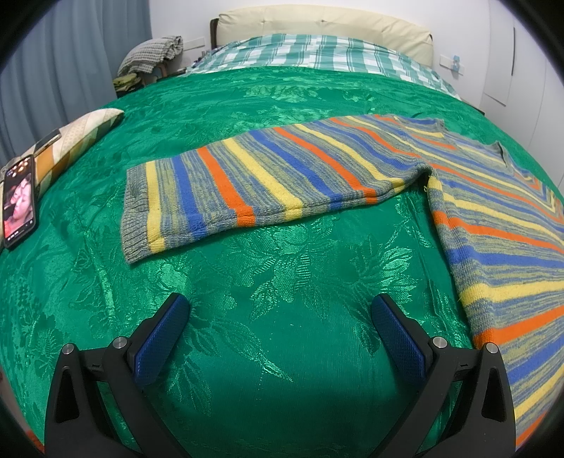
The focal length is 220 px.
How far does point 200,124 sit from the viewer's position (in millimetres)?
232

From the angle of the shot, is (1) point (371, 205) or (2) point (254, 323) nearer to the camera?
(2) point (254, 323)

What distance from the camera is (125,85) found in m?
1.15

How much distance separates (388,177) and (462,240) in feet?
0.23

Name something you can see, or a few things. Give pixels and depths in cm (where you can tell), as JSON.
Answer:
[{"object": "striped knit sweater", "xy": [500, 225]}, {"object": "checked sheet", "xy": [317, 53], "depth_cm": 88.9}, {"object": "green bedspread", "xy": [282, 282], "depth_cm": 10.0}, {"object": "phone", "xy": [19, 200]}, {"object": "patterned cushion", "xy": [71, 144]}]

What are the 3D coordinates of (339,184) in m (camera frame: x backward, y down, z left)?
(-0.138, -0.032, -0.040)

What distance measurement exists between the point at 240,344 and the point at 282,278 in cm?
3.6

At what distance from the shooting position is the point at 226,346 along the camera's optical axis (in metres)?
0.08

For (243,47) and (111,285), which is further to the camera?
(243,47)

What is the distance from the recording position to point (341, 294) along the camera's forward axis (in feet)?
0.31

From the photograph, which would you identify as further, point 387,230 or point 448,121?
point 448,121

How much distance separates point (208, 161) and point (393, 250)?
0.15 meters

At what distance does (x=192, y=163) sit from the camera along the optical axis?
15.9 cm

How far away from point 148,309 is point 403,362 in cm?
11.6

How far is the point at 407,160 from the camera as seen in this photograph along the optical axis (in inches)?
6.09

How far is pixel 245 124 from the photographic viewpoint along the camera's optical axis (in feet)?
0.72

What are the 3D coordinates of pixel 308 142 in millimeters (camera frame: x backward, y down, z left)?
(-180, -80, -27)

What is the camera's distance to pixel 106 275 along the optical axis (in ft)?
0.33
